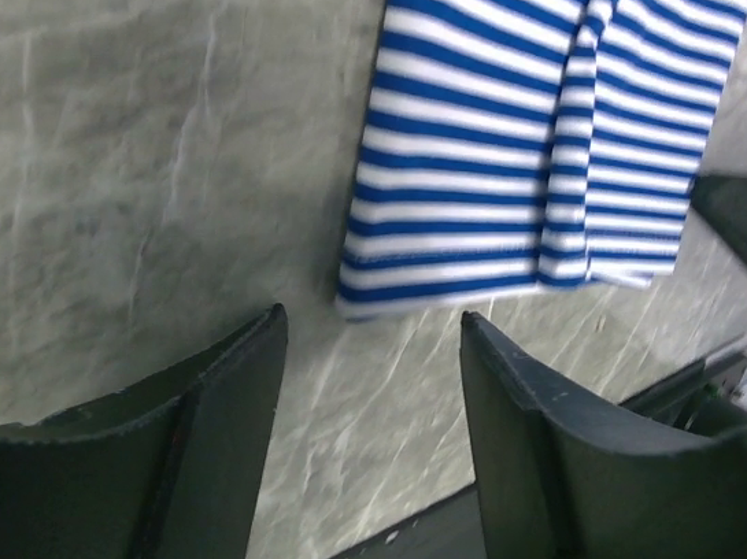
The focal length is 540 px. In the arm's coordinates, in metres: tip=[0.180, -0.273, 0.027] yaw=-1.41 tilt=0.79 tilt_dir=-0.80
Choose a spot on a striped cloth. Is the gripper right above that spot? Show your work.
Striped cloth: at (553, 65)
Where the gripper would land: (355, 309)
Error right in the picture ≈ 0.078 m
Error up in the picture ≈ 0.061 m
Picture right, in the arm's axes = (cos(yaw), sin(yaw)) = (cos(-1.41), sin(-1.41)) = (0.160, -0.987)
Picture up, in the arm's axes = (-sin(yaw), cos(yaw)) = (0.987, 0.160)
Move = error right × picture right + error up × picture up = 0.078 × (0.160, -0.987) + 0.061 × (0.987, 0.160) = (0.073, -0.067) m
New position = tip + move = (0.180, -0.273) + (0.073, -0.067) = (0.253, -0.340) m
Length of the move = √(0.073² + (-0.067)²) = 0.099 m
Lined up (within 0.02 m)? 0.099 ≥ 0.02, so no
